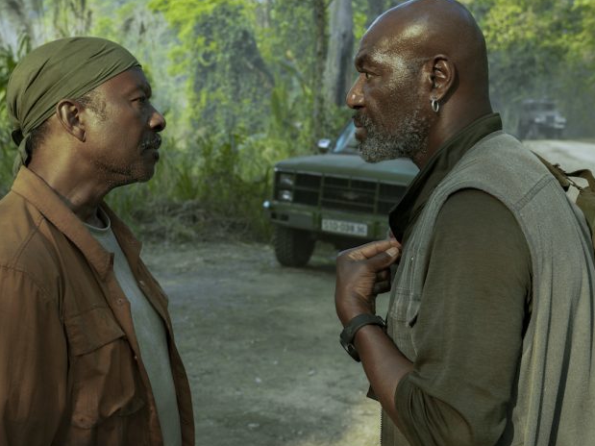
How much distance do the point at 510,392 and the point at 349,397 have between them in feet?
14.5

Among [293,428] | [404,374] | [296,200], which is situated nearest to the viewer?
[404,374]

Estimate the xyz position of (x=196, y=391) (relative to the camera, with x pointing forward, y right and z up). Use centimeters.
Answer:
(589, -73, -122)

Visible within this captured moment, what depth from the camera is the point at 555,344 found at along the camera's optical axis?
1.52m

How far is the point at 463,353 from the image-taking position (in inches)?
56.6

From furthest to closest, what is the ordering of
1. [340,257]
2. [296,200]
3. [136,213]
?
[136,213] > [296,200] > [340,257]

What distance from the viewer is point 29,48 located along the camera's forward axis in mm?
11487

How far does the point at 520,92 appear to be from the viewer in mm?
44709

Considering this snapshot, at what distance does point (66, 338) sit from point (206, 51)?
38.4m

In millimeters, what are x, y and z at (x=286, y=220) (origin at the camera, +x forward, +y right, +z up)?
(9856, -129, 29)

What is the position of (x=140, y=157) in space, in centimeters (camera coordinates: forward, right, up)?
(205, -40, 17)

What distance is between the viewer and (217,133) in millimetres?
14211

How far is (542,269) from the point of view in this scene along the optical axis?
4.89ft

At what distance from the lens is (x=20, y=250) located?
165 cm

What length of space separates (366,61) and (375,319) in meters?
0.56

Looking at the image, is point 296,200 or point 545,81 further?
point 545,81

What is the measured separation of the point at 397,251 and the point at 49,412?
823mm

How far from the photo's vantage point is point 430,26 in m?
1.75

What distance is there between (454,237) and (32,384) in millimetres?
864

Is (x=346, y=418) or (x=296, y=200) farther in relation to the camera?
(x=296, y=200)

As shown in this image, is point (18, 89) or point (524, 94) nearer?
point (18, 89)

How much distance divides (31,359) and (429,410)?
0.77 m

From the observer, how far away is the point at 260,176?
13328 millimetres
